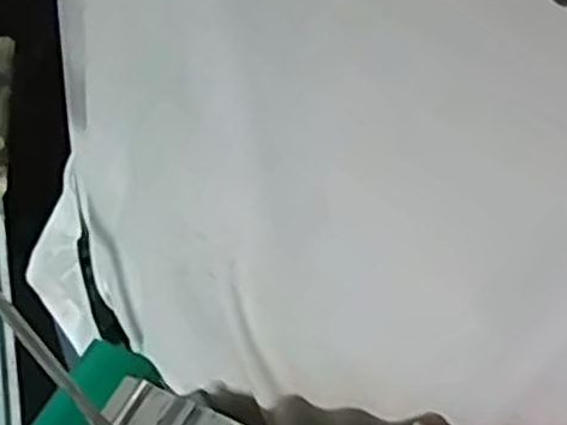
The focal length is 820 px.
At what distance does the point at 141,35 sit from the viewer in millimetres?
291

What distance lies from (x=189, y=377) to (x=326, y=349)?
9.3 cm

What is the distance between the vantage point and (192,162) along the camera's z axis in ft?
0.984

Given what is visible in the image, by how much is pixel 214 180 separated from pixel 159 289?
8.5cm

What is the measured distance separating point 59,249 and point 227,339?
19.8cm

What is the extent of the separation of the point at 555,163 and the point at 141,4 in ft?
0.458

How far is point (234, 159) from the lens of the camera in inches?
11.14

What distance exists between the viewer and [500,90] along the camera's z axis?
22.4 cm

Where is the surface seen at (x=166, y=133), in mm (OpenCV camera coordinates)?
(-43, -29, 305)

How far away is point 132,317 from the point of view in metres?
0.397

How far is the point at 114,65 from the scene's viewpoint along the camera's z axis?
0.315 meters

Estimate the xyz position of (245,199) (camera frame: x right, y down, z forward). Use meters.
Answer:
(-0.014, -0.004, 0.290)

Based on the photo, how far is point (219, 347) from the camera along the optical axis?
351 millimetres

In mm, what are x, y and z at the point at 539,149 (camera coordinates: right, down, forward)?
(62, -15, 228)

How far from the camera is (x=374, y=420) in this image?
350 mm

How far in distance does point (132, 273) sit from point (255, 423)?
87mm

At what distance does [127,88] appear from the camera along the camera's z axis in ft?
1.026
